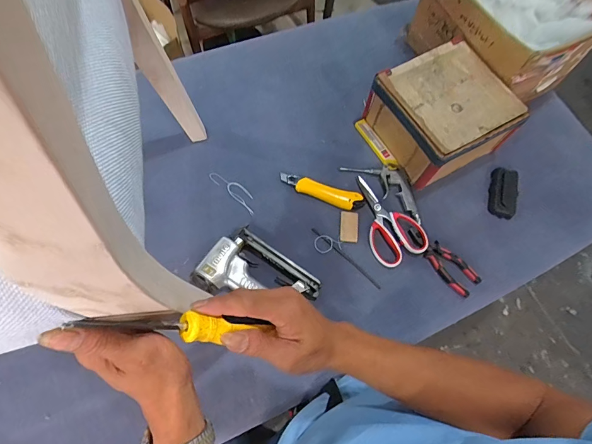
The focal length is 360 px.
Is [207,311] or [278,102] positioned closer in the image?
[207,311]

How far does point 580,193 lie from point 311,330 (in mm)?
791

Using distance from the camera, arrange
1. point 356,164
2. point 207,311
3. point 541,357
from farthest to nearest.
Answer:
1. point 541,357
2. point 356,164
3. point 207,311

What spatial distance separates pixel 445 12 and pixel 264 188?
0.554m

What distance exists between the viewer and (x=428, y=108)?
692 mm

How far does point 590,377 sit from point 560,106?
1.052 m

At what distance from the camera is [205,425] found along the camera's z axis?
31.9cm

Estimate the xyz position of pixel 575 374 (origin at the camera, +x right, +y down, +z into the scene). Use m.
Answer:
(1.036, 0.568, 1.351)

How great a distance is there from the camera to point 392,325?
65.9cm

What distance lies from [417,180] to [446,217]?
0.336ft

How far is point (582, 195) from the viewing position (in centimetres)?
80.4

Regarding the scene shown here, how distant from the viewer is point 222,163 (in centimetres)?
75.4

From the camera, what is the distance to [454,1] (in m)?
0.764

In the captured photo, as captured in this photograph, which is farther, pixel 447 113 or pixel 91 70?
pixel 447 113

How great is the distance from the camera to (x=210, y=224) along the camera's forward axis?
698mm

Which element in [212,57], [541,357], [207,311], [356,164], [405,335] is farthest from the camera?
[541,357]

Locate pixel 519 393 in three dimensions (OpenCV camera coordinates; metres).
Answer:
(0.217, 0.166, 0.354)

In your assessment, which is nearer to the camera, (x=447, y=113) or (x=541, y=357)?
(x=447, y=113)

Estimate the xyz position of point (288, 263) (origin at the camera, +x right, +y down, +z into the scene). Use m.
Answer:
(-0.014, 0.075, 0.659)

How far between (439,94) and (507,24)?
272 mm

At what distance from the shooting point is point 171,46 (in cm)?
135.3

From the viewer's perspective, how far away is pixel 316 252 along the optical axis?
69.6 centimetres

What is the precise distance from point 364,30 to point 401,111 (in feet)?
1.384
